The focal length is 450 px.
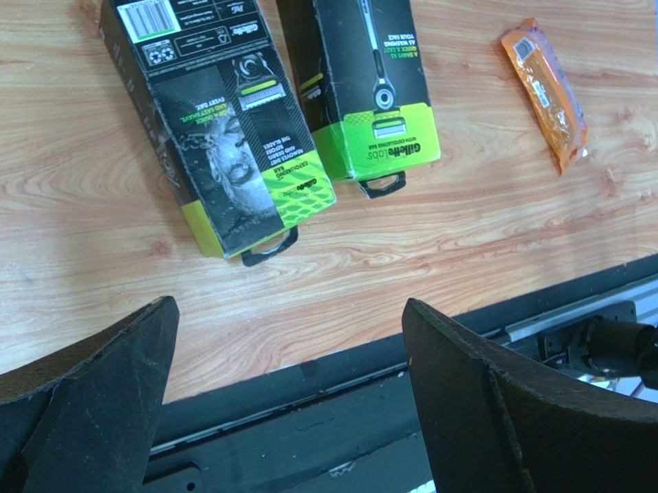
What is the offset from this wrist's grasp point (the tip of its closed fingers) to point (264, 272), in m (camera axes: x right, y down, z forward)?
(-0.040, 0.001, 0.218)

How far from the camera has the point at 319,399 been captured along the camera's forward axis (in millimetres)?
395

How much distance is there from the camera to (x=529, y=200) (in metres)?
0.542

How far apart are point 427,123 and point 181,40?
211 millimetres

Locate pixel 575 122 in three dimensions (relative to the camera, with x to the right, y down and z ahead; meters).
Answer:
(0.291, -0.148, 0.552)

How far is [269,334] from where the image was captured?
0.368 m

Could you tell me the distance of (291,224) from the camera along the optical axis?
1.050 feet

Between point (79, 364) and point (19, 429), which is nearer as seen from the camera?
point (19, 429)

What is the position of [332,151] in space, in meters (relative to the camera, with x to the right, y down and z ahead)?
(0.002, -0.075, 0.355)

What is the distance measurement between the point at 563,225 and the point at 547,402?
570 mm

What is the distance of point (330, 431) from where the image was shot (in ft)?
1.295

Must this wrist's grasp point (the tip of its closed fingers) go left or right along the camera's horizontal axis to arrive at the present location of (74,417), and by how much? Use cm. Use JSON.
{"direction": "left", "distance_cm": 3.2}

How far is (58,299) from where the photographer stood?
0.938 ft

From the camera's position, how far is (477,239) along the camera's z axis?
49.7 cm

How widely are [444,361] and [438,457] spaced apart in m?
0.027

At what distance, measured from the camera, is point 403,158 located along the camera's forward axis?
0.376m

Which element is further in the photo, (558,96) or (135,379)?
(558,96)

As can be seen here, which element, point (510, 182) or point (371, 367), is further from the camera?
point (510, 182)

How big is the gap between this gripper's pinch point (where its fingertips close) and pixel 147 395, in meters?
0.053

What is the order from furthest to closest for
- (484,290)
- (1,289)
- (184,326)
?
(484,290) → (184,326) → (1,289)

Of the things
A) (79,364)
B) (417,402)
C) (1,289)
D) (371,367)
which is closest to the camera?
(79,364)

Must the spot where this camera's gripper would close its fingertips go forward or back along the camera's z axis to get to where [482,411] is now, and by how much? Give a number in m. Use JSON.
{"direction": "back", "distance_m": 0.059}

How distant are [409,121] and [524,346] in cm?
31.2

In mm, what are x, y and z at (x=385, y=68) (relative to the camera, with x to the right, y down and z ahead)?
(45, -144, 365)

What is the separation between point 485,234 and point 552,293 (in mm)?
145

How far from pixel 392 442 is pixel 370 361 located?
0.079 metres

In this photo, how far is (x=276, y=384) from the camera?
38.1cm
